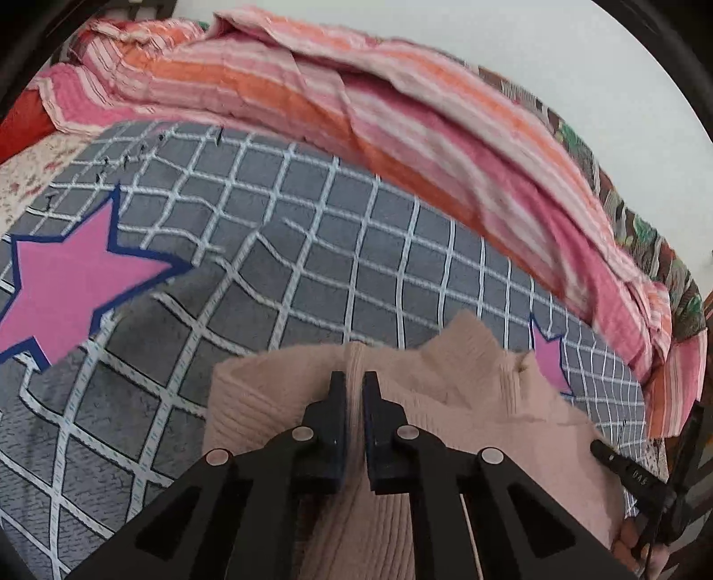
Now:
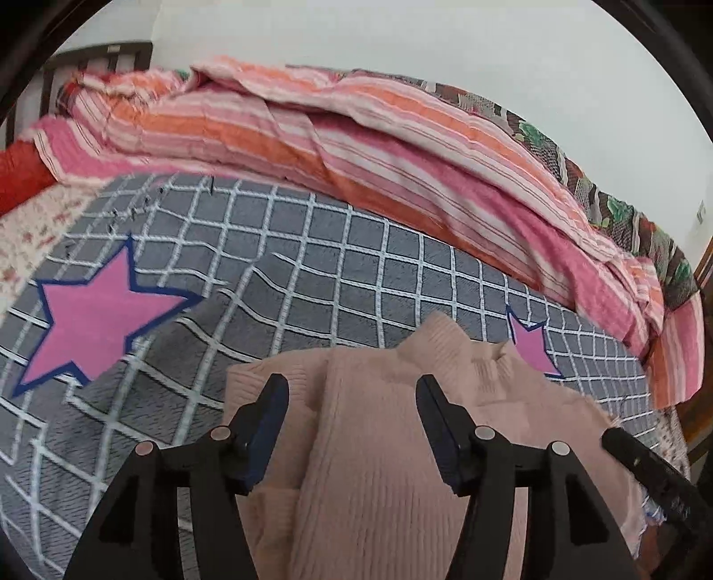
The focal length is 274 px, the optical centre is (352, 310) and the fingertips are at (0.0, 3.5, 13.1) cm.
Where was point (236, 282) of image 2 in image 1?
[235, 250]
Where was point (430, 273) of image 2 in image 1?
[458, 265]
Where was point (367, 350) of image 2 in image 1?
[387, 349]
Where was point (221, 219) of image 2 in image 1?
[225, 174]
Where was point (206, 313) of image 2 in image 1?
[194, 287]
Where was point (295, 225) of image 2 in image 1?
[312, 189]
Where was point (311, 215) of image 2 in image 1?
[332, 181]
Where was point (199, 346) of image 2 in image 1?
[180, 331]
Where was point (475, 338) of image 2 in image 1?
[499, 346]
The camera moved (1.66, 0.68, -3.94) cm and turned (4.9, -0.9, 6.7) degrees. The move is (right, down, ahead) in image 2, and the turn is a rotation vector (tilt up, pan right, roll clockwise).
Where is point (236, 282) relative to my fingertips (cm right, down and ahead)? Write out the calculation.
Match in image 1: (235, 250)
Lens distortion: small
With the camera's turn undone = (235, 250) rotated by (-4.9, 0.9, -6.7) degrees = (237, 288)
Parallax in y = 288 - 282 = 6 px, too small to triangulate
Depth by eye ≈ 19.9 cm
Right of the camera ≈ -9.0 cm
Down from the camera ≈ -2.2 cm
Offset = (right, down, depth) - fingertips = (-9.0, -2.2, 19.9) - (0.0, 3.5, 13.1) = (-9.0, -5.7, 6.8) cm
Would closing now pinch that exact spot? no
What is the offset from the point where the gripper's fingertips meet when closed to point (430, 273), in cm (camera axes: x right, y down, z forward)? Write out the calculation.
Match in image 1: (458, 265)
Lens distortion: too large to triangulate
Depth by eye ≈ 29.1 cm
Right of the camera ≈ 8.6 cm
Down from the camera ≈ -4.1 cm
Offset = (right, down, depth) - fingertips = (8.6, -4.1, 29.1) - (0.0, 3.5, 13.1) = (8.6, -7.6, 16.0) cm
Would closing now pinch that exact spot? no
